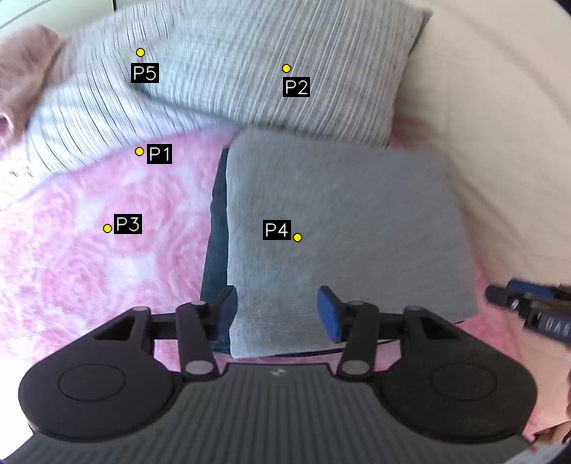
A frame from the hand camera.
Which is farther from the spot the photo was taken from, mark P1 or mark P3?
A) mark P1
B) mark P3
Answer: A
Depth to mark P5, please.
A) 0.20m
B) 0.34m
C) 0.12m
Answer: B
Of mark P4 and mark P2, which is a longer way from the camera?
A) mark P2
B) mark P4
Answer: A
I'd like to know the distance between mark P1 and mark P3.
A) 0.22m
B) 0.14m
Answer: B
